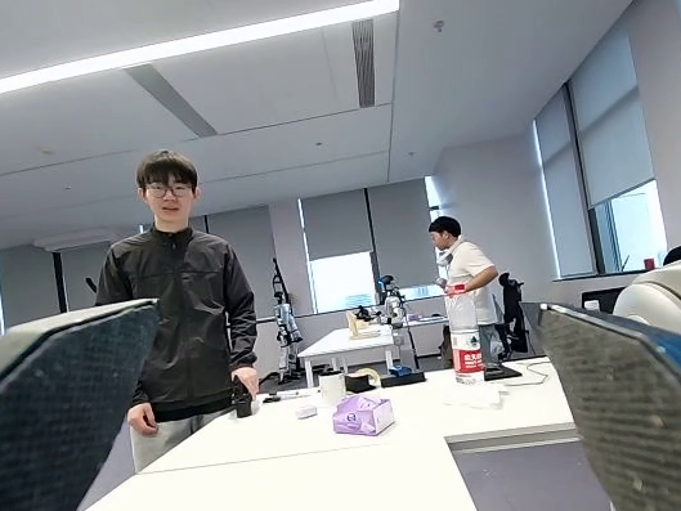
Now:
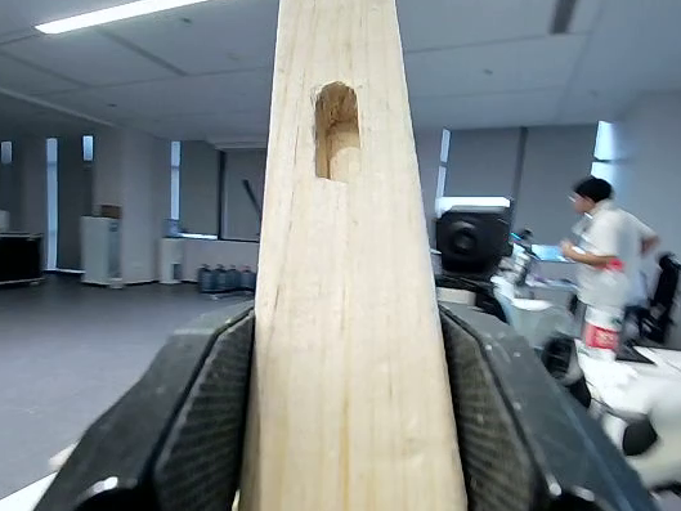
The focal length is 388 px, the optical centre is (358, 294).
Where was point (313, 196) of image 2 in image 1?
out of view
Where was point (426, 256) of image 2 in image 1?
moved
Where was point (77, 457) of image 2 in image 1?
on the gripper
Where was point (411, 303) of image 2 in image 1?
moved
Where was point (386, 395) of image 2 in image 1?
out of view
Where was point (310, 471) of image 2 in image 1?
out of view
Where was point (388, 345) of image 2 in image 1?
moved
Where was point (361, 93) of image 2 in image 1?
out of view
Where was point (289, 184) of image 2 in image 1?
moved
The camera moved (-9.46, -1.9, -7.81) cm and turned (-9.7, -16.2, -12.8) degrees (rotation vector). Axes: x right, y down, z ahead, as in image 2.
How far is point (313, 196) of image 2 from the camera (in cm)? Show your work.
In image 1: out of view, so can't triangulate
Depth ≈ 9.1 cm
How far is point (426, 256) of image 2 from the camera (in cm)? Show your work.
In image 1: it moved, so can't triangulate
Depth ≈ 9.0 cm
